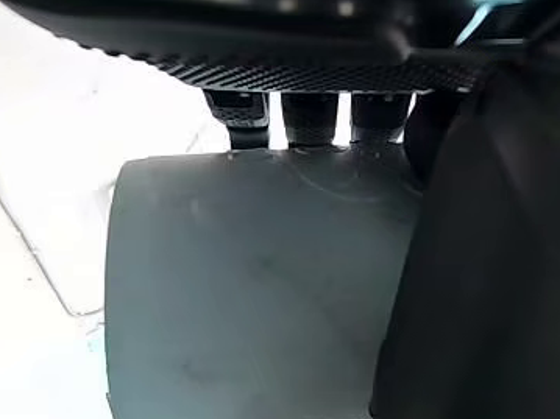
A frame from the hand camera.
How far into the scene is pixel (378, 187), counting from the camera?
approx. 0.099 meters
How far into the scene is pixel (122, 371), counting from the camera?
approx. 0.093 meters
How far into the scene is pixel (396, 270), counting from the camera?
approx. 0.089 meters
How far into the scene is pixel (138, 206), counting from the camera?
approx. 0.102 meters
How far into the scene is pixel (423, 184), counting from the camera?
approx. 0.099 meters
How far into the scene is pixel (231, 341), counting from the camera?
approx. 0.089 meters
